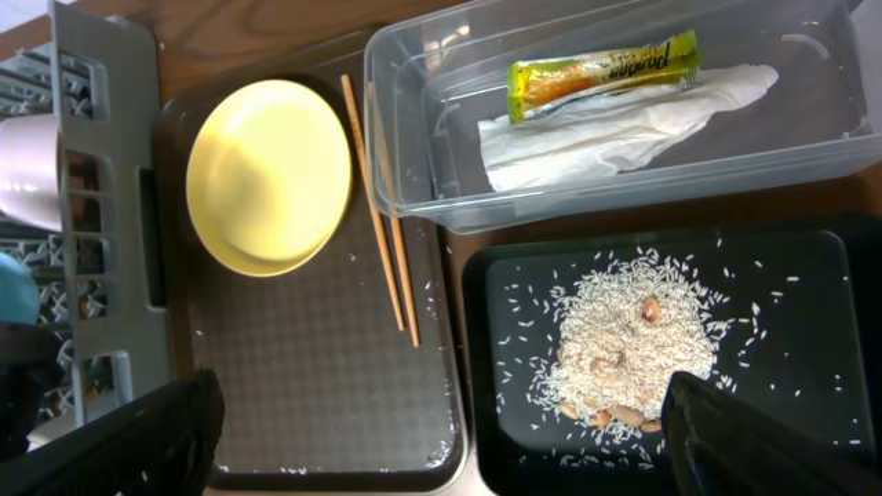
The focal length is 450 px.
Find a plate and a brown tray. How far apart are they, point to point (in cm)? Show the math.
Plate: pixel (270, 167), depth ~ 43.8 cm
Brown tray: pixel (345, 400), depth ~ 40.6 cm
Difference across the image ~ 23.1 cm
Depth difference = 43.8 - 40.6 = 3.2 cm
Distance = sqrt(difference across the image**2 + depth difference**2) = sqrt(23.1**2 + 3.2**2) = 23.3 cm
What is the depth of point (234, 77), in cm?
45.5
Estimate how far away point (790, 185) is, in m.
0.309
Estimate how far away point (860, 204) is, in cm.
29.7
